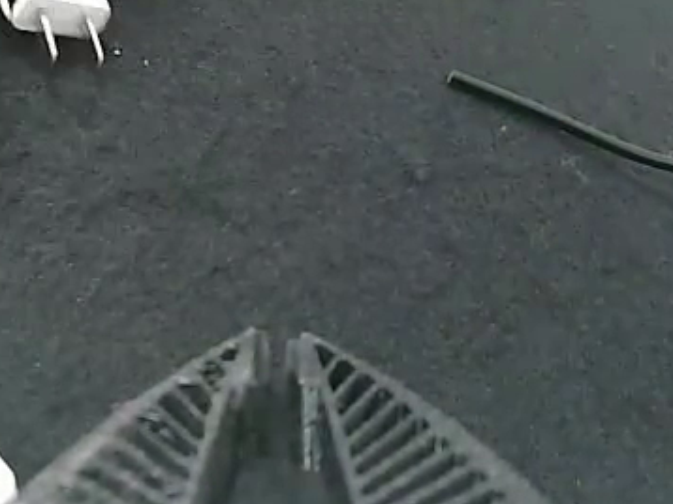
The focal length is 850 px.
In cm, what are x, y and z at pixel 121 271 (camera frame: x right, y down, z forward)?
(-5.0, 0.5, 19.7)

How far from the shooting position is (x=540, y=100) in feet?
0.858

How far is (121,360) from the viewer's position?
0.188m

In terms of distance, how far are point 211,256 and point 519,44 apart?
0.423ft

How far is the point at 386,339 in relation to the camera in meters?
0.210

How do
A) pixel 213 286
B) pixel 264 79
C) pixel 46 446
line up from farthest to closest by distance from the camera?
1. pixel 264 79
2. pixel 213 286
3. pixel 46 446

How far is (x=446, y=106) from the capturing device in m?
0.250

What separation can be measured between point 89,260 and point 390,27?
119mm

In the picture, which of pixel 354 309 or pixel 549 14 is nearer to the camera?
pixel 354 309

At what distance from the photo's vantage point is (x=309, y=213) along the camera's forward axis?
219 millimetres

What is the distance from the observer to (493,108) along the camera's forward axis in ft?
0.845

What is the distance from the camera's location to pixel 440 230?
0.229m

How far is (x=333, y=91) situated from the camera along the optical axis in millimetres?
240

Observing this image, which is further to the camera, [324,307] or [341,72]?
[341,72]

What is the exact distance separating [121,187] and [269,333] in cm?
5.1

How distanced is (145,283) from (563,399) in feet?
0.350

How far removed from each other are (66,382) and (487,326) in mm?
103

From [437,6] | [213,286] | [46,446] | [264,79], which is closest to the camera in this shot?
[46,446]

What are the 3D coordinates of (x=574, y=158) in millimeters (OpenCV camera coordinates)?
(71, -28, 254)

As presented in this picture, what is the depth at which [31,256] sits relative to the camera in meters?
0.193

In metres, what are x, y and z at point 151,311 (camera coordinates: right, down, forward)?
(-0.042, 0.013, 0.196)

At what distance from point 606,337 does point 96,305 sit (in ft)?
0.429

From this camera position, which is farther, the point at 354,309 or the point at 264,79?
the point at 264,79
